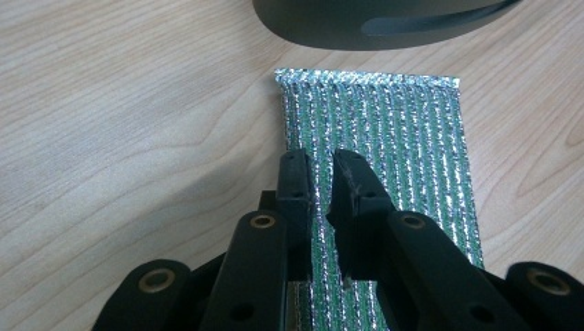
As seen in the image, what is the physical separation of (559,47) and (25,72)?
289 millimetres

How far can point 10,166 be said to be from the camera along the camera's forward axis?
4.67 inches

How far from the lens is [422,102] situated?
0.147 meters

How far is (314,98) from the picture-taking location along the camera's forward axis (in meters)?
0.134

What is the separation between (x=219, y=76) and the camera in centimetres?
14.1

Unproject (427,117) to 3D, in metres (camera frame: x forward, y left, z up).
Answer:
(0.145, -0.066, 0.023)

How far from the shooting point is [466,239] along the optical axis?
0.427ft

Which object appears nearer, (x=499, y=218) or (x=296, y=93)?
(x=296, y=93)

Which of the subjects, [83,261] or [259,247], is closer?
[259,247]

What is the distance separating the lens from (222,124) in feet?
0.451

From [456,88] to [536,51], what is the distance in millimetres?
77

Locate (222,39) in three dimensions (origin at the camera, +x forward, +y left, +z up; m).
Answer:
(0.145, 0.034, 0.062)

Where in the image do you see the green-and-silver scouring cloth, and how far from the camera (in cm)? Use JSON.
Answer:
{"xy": [384, 151], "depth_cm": 13.4}

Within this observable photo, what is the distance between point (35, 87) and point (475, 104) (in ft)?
0.707

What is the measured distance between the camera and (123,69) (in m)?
0.134

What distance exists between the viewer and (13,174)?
0.118 m

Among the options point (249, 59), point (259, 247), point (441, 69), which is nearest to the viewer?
point (259, 247)

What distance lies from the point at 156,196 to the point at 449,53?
0.172 metres
